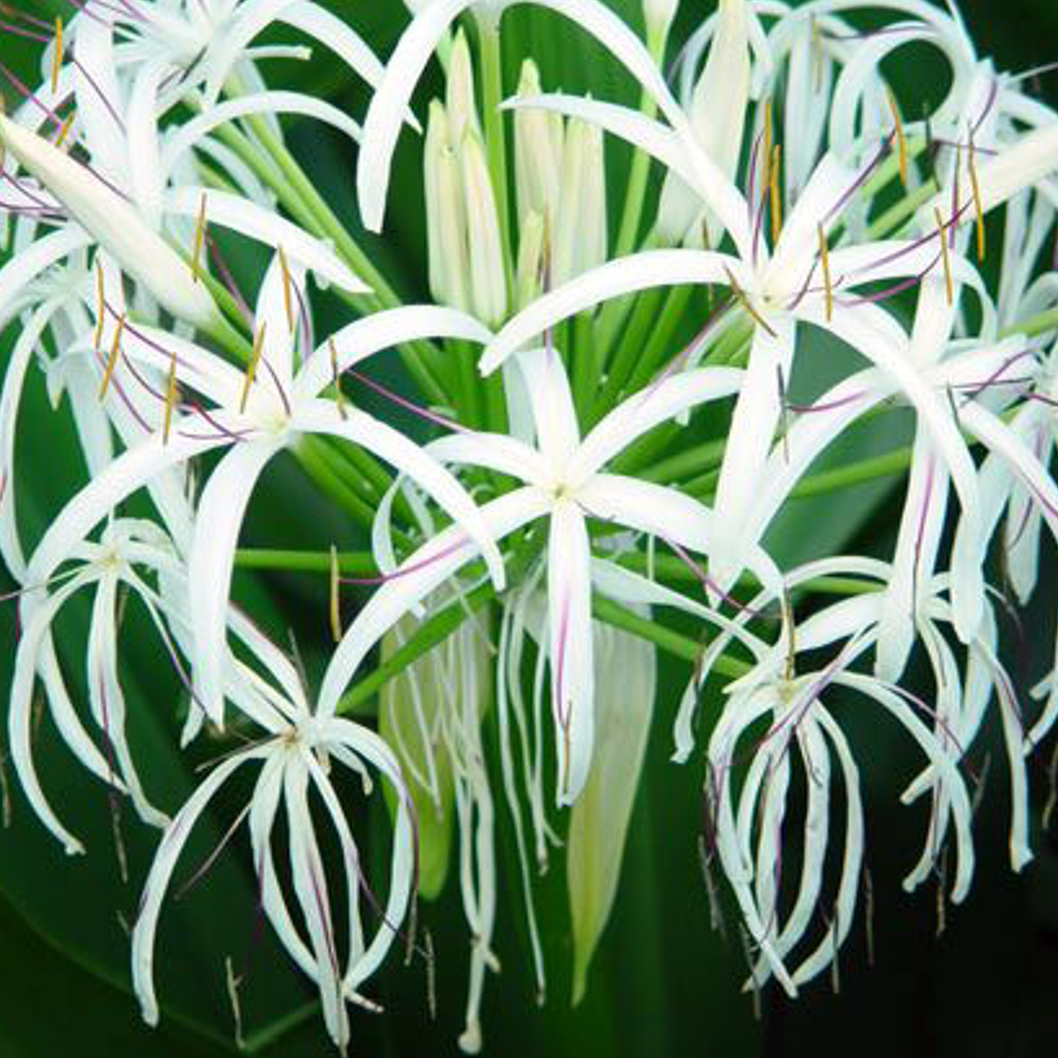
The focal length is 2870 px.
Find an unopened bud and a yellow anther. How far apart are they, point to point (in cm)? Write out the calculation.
Unopened bud: pixel (712, 122), depth ≈ 64.6 cm
Yellow anther: pixel (976, 200), depth ≈ 63.9 cm
Difference in the image plane ≈ 6.1 cm
Depth difference = 64.6 - 63.9 = 0.7 cm
Total distance = √(difference in the image plane² + depth difference²) = √(6.1² + 0.7²) = 6.1 cm
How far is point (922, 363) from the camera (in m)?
0.626
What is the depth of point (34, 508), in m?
0.843
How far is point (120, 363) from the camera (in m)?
0.628
